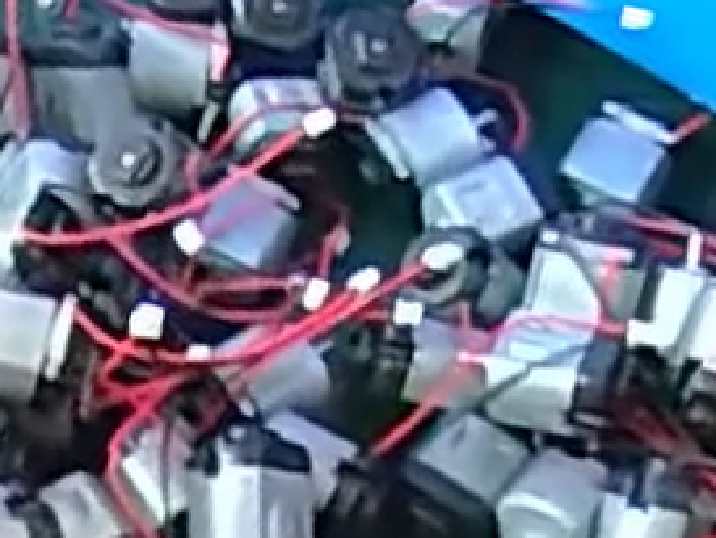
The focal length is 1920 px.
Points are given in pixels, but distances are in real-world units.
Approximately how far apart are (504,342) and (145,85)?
98 millimetres

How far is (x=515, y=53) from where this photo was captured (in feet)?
1.29

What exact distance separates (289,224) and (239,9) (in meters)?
0.05

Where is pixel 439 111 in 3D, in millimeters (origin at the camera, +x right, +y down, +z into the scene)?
(16, -31, 376)

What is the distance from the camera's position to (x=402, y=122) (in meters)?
0.37

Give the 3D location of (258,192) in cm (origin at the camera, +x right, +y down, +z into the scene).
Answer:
(-1.9, -1.4, 35.8)

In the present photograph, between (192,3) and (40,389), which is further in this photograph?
(192,3)

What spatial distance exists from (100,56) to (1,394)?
0.08m

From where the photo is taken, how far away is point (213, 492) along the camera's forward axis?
0.31 metres

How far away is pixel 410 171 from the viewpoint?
1.211 feet

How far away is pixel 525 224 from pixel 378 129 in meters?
0.04

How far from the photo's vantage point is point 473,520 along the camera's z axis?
12.75 inches

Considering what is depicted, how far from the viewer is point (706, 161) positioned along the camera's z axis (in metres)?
0.37

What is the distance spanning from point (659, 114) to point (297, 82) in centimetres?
7.0

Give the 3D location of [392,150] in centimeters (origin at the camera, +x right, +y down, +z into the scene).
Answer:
(0.6, -2.3, 36.9)

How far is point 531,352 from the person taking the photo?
0.32 m

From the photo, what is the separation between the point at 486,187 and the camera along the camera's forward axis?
366mm

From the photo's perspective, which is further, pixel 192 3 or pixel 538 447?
pixel 192 3

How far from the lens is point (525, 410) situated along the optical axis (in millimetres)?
325

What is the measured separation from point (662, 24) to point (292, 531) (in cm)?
15.1
